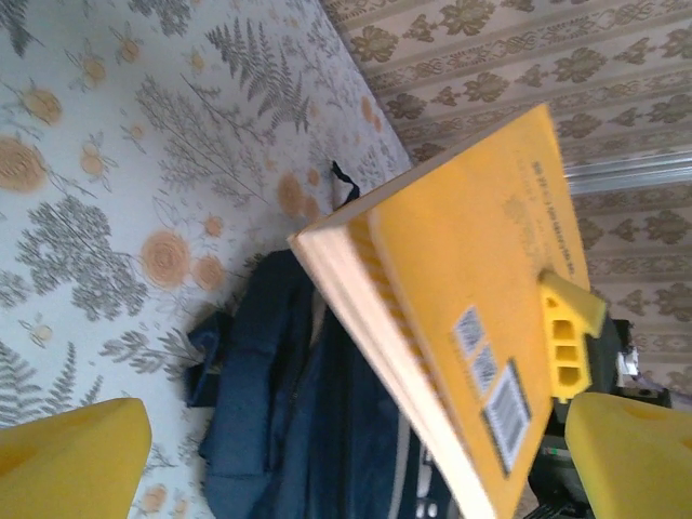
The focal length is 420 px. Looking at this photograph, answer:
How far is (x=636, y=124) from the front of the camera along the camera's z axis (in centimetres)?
71.5

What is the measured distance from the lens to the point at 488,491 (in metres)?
0.16

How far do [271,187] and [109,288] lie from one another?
0.636 ft

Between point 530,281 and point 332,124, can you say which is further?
point 332,124

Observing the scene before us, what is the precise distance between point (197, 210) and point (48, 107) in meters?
0.12

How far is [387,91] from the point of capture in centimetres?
71.2

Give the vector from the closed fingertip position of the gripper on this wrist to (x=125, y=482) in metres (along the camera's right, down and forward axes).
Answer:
(-0.048, 0.012, -0.008)

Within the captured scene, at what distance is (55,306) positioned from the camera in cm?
23.3

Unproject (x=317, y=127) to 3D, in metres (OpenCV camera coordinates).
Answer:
(-0.039, -0.160, 0.504)

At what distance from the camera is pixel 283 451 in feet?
0.97

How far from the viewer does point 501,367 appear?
0.18 metres

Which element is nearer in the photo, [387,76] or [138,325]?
[138,325]

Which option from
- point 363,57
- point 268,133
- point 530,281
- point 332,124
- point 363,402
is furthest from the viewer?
point 363,57

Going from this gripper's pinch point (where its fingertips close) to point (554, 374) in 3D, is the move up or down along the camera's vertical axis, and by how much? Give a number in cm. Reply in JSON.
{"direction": "down", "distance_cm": 2.5}

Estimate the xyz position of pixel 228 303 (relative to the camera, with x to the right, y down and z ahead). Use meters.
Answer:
(-0.101, 0.036, 0.353)

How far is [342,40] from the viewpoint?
24.67 inches

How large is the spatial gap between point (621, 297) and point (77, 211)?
32.43 inches

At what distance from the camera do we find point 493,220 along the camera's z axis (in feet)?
0.63

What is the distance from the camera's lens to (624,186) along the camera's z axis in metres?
0.81

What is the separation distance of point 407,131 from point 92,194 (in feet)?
2.11

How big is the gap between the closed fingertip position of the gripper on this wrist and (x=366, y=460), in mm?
276

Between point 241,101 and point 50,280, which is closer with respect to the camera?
point 50,280

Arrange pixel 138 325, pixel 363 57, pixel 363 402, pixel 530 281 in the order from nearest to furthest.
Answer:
pixel 530 281 → pixel 138 325 → pixel 363 402 → pixel 363 57

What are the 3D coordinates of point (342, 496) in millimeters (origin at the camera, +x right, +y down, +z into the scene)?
(-6, 177, 313)

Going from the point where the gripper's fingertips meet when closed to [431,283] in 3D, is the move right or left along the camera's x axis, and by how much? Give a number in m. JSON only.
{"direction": "right", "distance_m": 0.028}

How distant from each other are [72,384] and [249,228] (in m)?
0.19

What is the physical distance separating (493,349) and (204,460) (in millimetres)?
250
